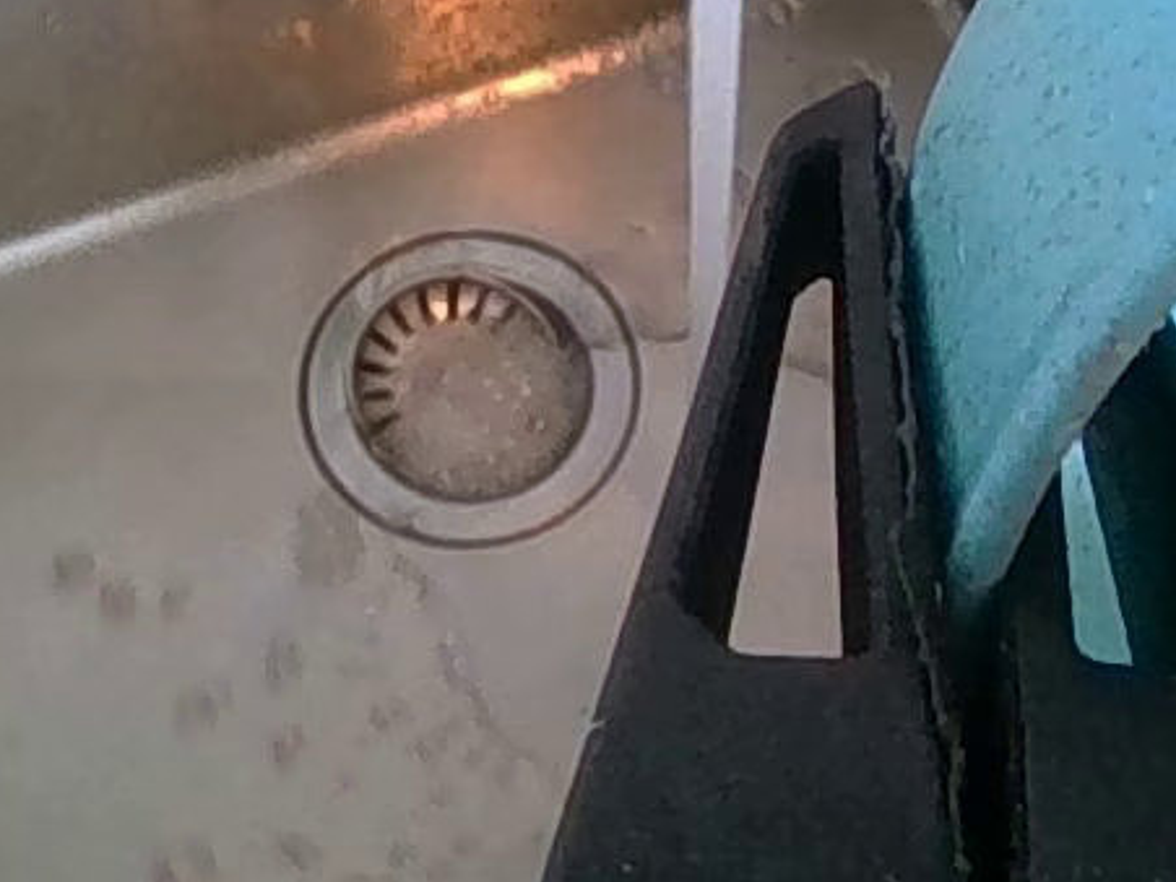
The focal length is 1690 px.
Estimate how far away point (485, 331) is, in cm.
60.1
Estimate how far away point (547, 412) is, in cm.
58.9
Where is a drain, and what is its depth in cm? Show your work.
Location: (467, 365)
Edges: (303, 390), (636, 390)
Apparent size = 636 - 303 = 333 px
Real size: about 11.6 cm
Distance from the camera = focal length * real size / apparent size = 1690 * 11.6 / 333 = 58.9 cm
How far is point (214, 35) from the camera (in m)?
0.546
